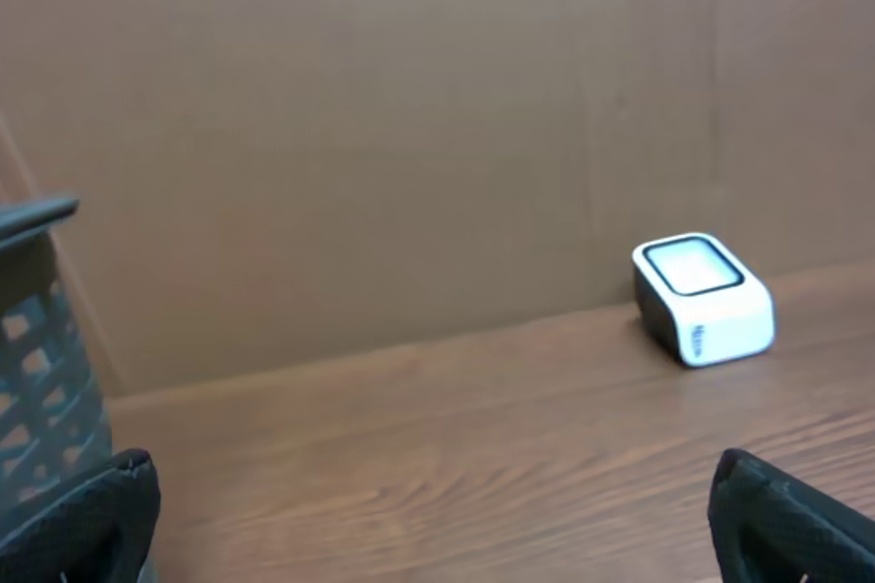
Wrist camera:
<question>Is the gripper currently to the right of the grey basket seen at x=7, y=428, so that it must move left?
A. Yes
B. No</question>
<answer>A</answer>
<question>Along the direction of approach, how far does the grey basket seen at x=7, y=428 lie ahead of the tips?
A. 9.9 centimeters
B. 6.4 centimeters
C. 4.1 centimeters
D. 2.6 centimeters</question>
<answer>A</answer>
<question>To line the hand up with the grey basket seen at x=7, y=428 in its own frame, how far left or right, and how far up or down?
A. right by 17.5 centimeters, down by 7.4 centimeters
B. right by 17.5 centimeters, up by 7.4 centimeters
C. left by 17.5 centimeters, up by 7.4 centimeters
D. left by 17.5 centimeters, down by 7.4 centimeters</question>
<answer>D</answer>
